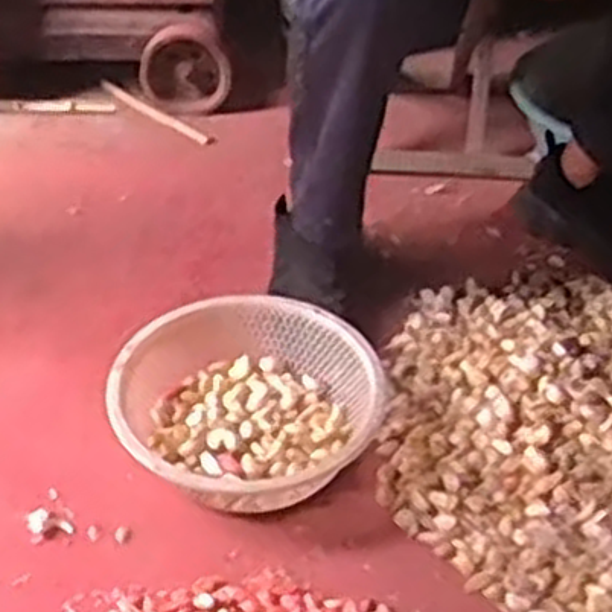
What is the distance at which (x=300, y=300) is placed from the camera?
119.9 cm

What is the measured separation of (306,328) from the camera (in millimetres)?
1210

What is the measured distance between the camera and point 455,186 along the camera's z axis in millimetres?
1523

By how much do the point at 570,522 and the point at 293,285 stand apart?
411mm

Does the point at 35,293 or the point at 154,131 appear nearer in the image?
the point at 35,293

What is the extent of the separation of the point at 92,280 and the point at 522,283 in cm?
53.9

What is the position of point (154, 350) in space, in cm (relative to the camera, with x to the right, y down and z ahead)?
(-16.5, 4.9, 115.9)

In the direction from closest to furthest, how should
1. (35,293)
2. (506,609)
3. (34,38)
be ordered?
(506,609) < (35,293) < (34,38)

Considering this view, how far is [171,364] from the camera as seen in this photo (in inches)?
45.98

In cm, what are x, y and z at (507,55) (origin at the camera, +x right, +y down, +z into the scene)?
(30.4, -37.6, 168.2)

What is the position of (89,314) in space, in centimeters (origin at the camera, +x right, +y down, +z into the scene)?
(-27.1, 1.0, 132.9)

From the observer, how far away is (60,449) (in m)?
1.133

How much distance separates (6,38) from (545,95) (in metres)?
0.810

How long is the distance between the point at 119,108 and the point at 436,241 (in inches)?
21.52

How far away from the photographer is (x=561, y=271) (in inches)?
54.78

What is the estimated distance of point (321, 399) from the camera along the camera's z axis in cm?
117.5

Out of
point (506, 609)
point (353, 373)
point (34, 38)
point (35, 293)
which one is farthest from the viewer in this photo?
point (34, 38)

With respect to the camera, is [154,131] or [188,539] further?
[154,131]

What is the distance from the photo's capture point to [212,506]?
42.13 inches

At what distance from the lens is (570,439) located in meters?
1.095

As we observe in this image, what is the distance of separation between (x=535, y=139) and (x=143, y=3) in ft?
1.959

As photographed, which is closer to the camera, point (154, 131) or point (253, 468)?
point (253, 468)

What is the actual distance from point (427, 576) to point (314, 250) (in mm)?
392
